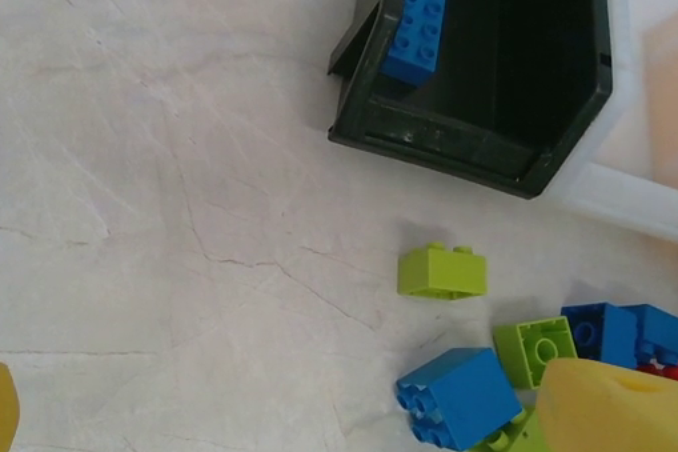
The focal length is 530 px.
If the robot shifts sideways to the camera's right, does it go toward or away from the black bin @ (454, 146)?

toward

From the wrist camera's view, if the gripper slides right, is it moving away from or toward the blue lego @ (460, 398)?

toward

